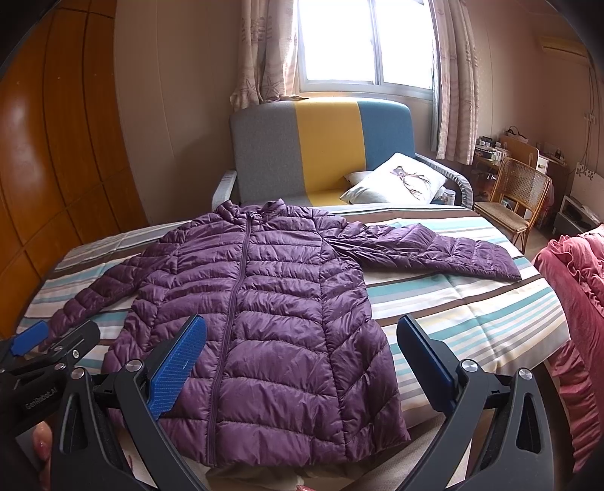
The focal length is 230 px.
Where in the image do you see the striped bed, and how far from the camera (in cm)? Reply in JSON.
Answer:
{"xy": [472, 302], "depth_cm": 33.3}

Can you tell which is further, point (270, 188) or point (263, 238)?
point (270, 188)

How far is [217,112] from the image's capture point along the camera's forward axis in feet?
4.18

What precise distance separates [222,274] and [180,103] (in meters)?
1.48

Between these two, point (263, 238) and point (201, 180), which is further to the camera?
point (201, 180)

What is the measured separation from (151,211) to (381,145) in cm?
178.0

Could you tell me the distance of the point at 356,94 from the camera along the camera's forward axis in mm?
1321

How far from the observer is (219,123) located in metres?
1.32

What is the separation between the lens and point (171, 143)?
134.2 centimetres

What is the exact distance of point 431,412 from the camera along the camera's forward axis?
194 mm

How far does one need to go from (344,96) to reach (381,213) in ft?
3.97

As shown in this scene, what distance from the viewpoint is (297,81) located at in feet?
4.04

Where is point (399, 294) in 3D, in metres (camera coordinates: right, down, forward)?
(0.167, 0.075, 0.368)

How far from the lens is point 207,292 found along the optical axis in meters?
0.36

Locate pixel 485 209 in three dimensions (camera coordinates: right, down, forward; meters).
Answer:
(1.048, -0.238, 0.998)

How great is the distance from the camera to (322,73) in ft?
4.12

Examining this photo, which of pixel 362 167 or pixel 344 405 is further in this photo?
pixel 362 167

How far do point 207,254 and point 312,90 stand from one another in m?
1.41
